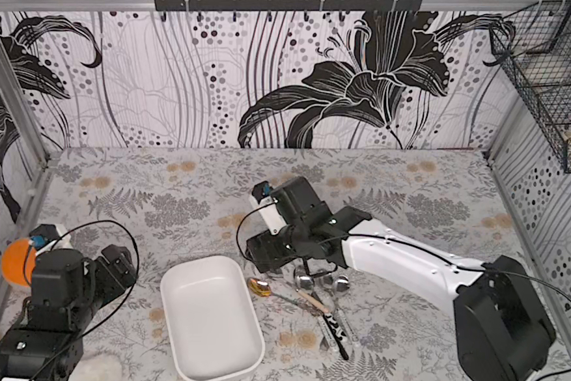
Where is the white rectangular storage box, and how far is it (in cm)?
(213, 320), 94.0 cm
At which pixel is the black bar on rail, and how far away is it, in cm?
(162, 4), 92.5 cm
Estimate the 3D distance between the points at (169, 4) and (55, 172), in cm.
54.1
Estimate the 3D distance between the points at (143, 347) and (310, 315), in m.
0.330
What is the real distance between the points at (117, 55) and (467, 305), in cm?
87.5
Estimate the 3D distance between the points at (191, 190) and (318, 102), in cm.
37.6
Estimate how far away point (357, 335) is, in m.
0.920
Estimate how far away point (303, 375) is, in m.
0.878
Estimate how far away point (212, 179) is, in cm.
118.8
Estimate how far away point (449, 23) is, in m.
1.009
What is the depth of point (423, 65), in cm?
108.4
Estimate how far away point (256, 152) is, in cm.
125.5
